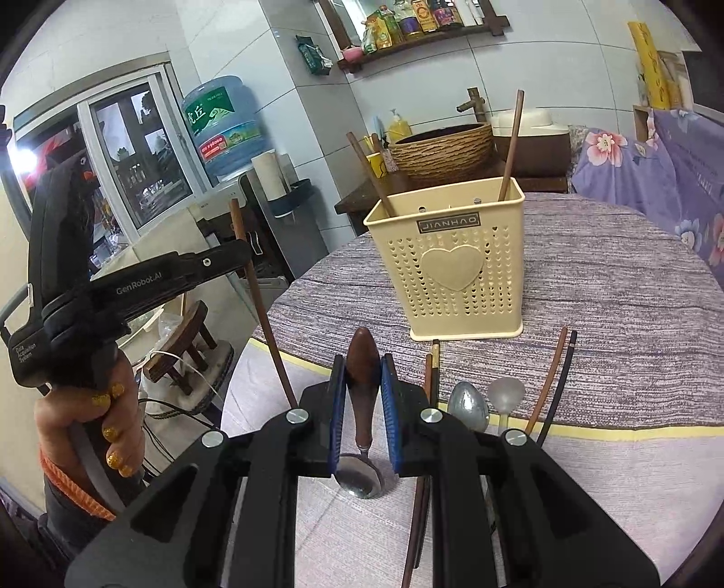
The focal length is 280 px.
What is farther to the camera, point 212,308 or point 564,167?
point 212,308

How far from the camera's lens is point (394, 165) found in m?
1.104

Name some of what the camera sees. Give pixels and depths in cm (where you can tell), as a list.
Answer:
- wooden stool (186,353)
- spoon (362,380): 11.6 cm
- cream perforated utensil holder (455,267): 24.0 cm

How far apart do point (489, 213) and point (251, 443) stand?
21.4 cm

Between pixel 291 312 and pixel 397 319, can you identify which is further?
pixel 291 312

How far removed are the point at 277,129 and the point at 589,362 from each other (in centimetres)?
116.1

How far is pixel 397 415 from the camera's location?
77mm

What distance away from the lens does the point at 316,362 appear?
35.0 cm

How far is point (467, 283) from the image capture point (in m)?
0.248

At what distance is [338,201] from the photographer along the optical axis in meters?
1.048

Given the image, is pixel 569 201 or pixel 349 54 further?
pixel 349 54

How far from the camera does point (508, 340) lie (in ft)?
0.882

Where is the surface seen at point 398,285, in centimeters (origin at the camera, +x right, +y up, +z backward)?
(3.6, 0.6, -27.8)

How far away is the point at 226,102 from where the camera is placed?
734 mm

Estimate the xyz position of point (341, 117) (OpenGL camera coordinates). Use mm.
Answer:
(-91, 744, -1016)

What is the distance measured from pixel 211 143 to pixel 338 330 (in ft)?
2.875

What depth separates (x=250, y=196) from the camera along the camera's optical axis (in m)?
0.856

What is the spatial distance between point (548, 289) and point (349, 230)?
902 mm
